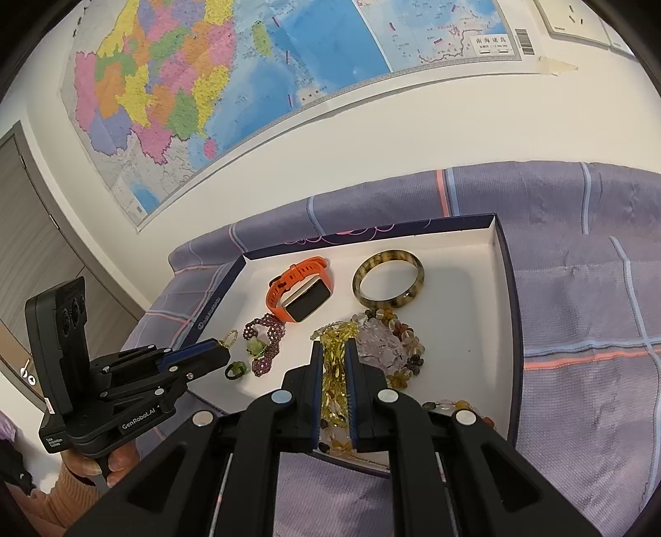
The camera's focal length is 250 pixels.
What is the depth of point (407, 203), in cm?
25.2
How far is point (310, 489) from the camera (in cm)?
12.1
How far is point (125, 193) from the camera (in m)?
0.47
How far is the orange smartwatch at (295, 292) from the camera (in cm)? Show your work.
Physical size ≈ 6.2 cm
Edge pixels: (271, 312), (325, 270)
Apparent size = √((325 − 271)² + (312 − 270)²) = 68 px
Depth = focal length × physical size / apparent size = 250 × 6.2 / 68 = 22.8 cm
